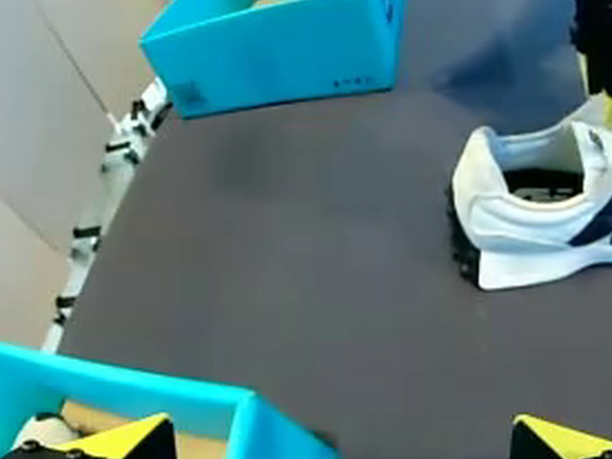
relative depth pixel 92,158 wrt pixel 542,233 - 159.6 cm.
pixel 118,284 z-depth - 48.8 cm.
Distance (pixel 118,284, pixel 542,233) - 42.2 cm.
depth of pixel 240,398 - 20.8 cm.
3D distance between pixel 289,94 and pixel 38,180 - 134.9 cm.
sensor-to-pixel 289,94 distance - 57.9 cm.
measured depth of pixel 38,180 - 152.3 cm.
